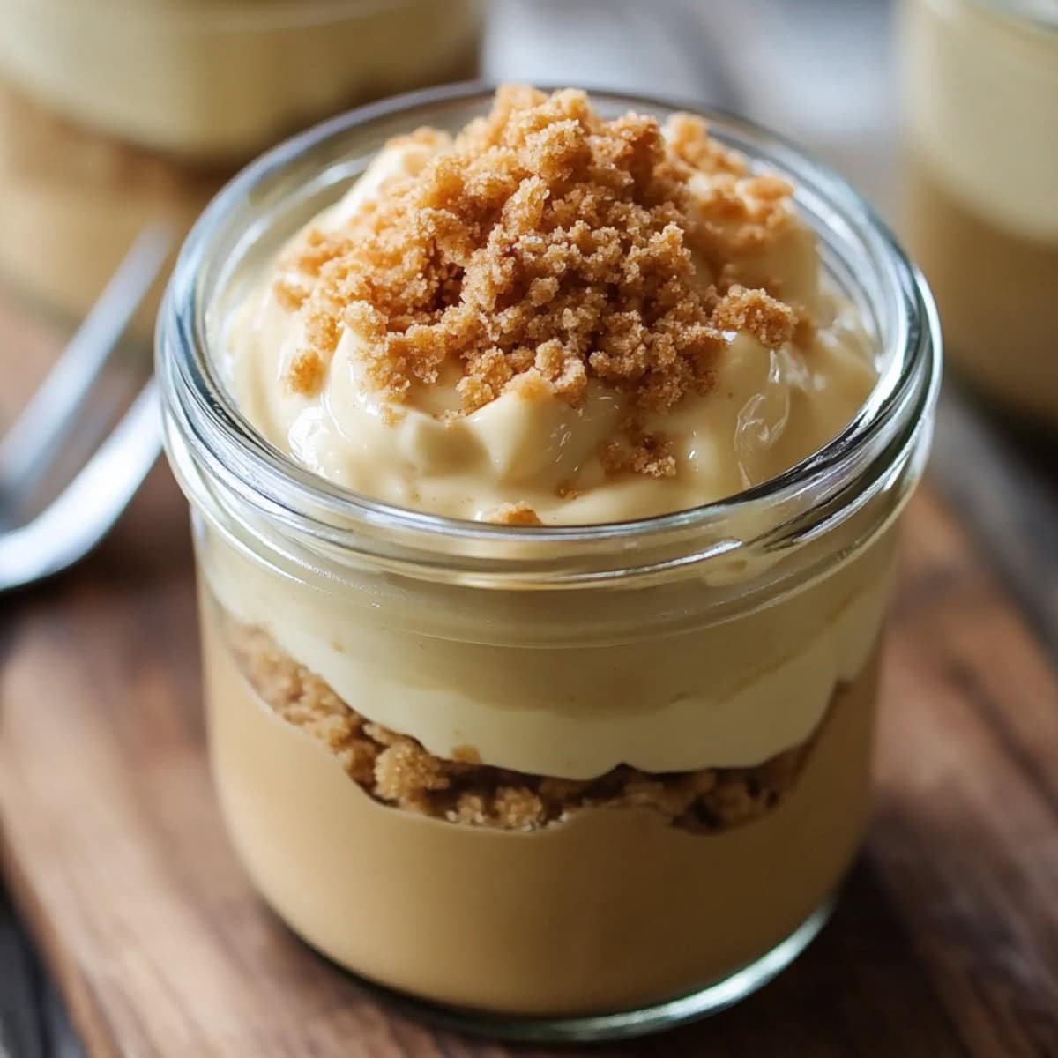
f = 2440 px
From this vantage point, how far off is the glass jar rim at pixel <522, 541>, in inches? 9.5in
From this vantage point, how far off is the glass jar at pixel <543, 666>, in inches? 9.9in
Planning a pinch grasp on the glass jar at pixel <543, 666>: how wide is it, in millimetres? 87mm
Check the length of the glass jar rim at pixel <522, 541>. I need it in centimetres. 8.1cm
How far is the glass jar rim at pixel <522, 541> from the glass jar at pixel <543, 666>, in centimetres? 1.7cm
